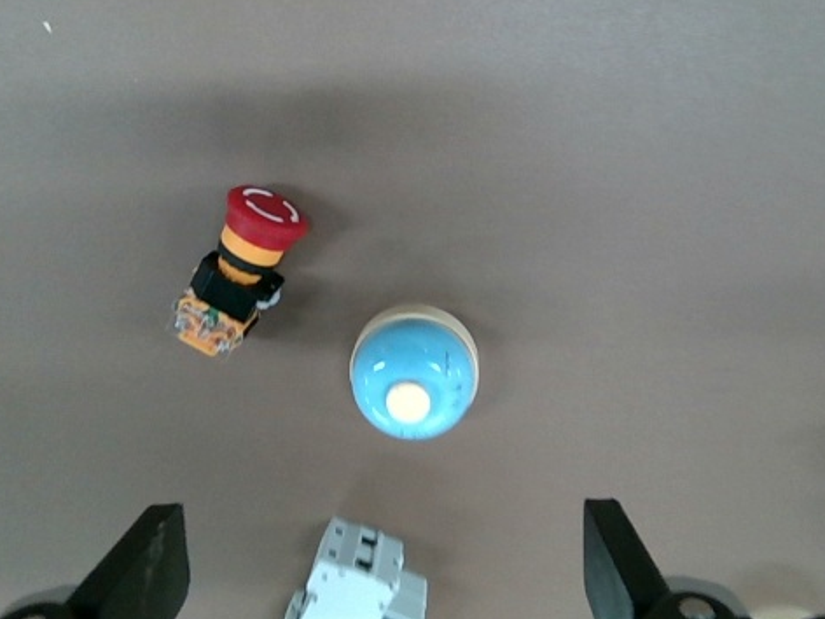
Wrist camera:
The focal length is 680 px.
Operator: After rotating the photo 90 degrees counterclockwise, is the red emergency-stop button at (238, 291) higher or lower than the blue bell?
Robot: Lower
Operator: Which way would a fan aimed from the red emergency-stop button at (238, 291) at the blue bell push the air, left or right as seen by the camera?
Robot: Right
